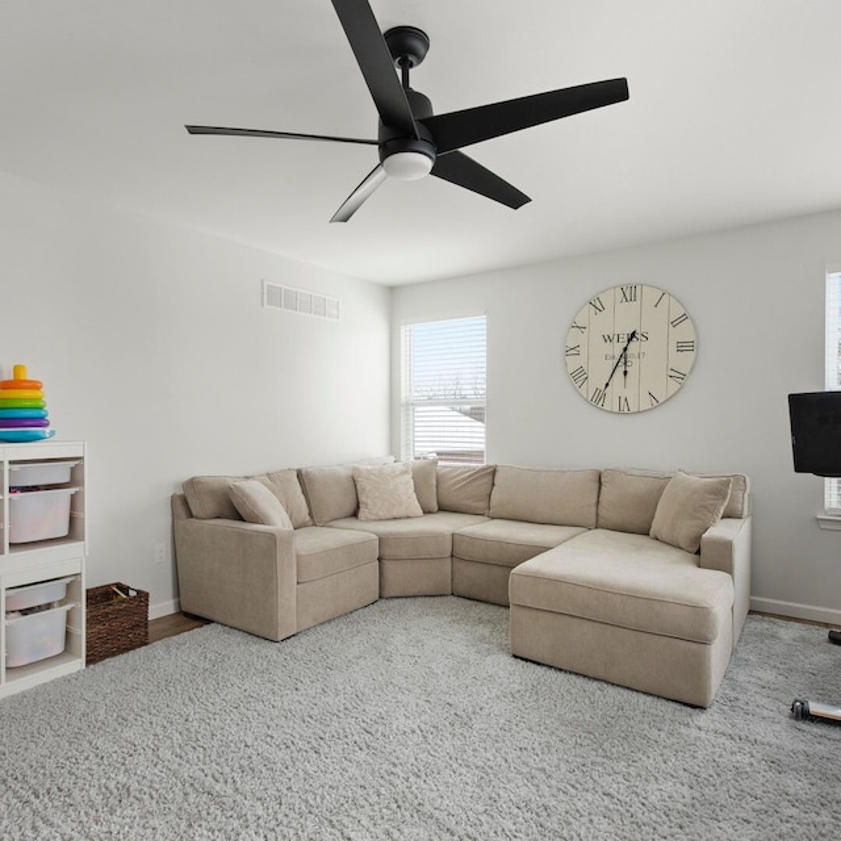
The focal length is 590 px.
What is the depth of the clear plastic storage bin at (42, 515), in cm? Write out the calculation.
Endpoints: (8, 515), (70, 515)
Physical size ≈ 29.0 cm
Size in the image = 70 − 8 = 62 px
Depth = focal length × physical size / size in the image = 590 × 29.0 / 62 = 276.0 cm
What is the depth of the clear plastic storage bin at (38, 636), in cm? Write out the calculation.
Endpoints: (6, 667), (72, 606)
Physical size ≈ 41.3 cm
Size in the image = √((72 − 6)² + (667 − 606)²) = 90 px
Depth = focal length × physical size / size in the image = 590 × 41.3 / 90 = 270.7 cm
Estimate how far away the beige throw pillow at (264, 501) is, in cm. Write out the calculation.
Endpoints: (229, 484), (293, 528)
Physical size ≈ 44.5 cm
Size in the image = √((293 − 229)² + (528 − 484)²) = 78 px
Depth = focal length × physical size / size in the image = 590 × 44.5 / 78 = 336.6 cm
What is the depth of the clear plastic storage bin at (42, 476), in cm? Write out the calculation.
Endpoints: (8, 470), (77, 464)
Physical size ≈ 32.1 cm
Size in the image = √((77 − 8)² + (470 − 464)²) = 69 px
Depth = focal length × physical size / size in the image = 590 × 32.1 / 69 = 274.5 cm
